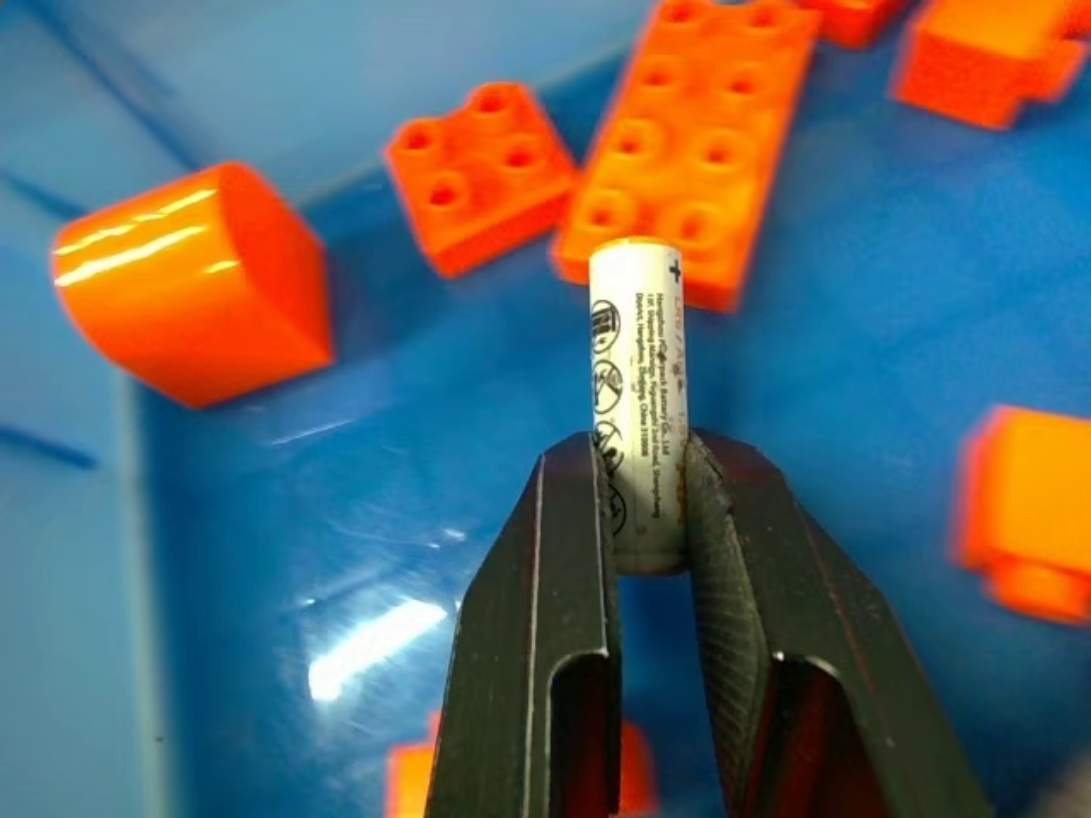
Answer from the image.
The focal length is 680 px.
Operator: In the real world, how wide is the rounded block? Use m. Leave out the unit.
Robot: 0.045
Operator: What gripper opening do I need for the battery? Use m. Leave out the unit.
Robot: 0.013
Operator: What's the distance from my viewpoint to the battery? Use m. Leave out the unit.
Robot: 0.093
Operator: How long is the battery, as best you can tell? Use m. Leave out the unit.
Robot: 0.046
